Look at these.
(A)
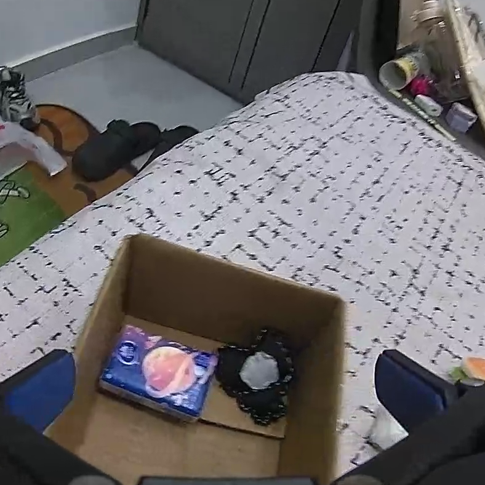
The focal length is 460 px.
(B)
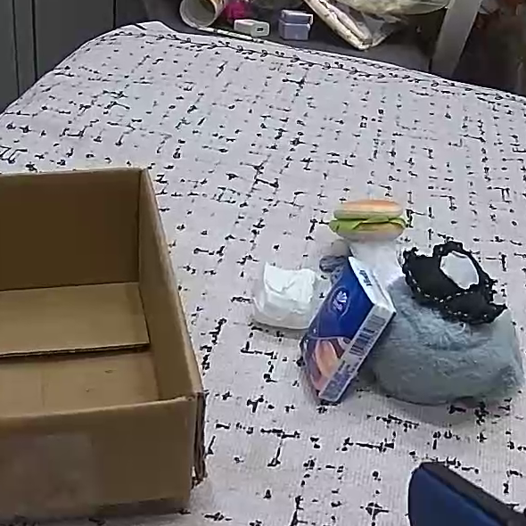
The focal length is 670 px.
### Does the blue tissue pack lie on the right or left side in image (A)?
left

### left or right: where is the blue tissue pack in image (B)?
right

